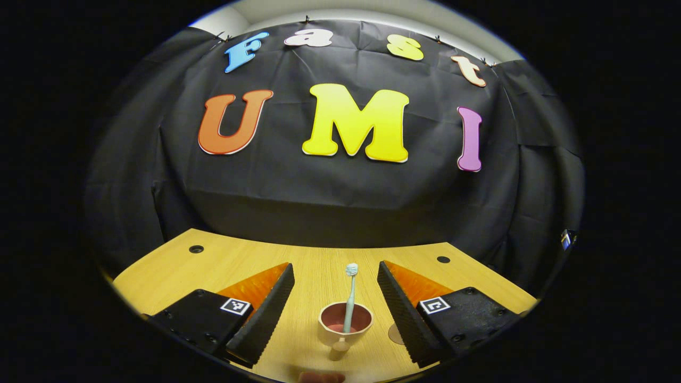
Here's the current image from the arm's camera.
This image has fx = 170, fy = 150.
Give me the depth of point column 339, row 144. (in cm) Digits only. 49.7
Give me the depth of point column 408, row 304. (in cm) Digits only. 7.2
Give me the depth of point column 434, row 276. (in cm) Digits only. 36.8
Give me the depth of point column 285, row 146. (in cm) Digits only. 48.5
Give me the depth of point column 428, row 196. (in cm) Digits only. 55.0
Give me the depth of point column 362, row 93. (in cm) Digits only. 47.7
